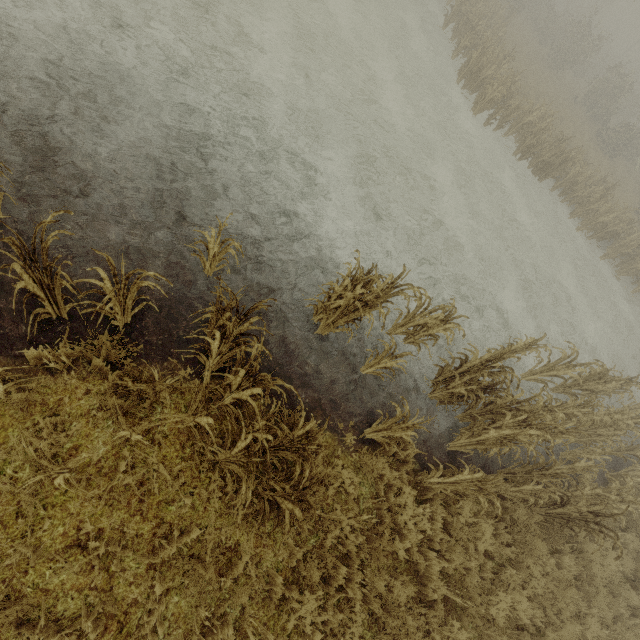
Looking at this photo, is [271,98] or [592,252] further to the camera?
[592,252]

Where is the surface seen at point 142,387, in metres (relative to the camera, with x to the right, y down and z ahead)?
(-2.07, 0.79, 3.73)

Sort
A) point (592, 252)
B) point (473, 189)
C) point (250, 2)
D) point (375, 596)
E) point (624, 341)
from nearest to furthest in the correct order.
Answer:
1. point (375, 596)
2. point (250, 2)
3. point (473, 189)
4. point (624, 341)
5. point (592, 252)

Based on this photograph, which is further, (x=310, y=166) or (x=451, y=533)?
(x=310, y=166)

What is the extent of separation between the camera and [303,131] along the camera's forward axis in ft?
28.9

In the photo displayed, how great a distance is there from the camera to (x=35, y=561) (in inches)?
128

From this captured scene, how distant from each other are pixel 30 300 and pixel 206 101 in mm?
5898

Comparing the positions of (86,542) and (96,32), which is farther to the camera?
(96,32)

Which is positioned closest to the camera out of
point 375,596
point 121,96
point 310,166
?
point 375,596

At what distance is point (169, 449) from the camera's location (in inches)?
166

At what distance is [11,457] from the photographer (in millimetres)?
3615

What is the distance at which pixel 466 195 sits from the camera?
1206 centimetres

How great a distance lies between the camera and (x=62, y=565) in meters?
3.48

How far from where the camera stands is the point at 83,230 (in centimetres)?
497

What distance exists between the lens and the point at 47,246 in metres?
3.43

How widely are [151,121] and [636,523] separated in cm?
1470

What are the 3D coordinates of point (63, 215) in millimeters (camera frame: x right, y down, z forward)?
(-3942, -1606, 4918)

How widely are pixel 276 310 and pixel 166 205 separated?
2756mm

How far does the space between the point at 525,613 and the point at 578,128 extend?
29.1 metres

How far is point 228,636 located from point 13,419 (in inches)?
144

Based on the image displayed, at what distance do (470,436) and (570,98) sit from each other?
35.0 meters

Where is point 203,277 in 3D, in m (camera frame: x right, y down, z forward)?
(-2.05, -0.75, 5.62)

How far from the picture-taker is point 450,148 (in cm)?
1303
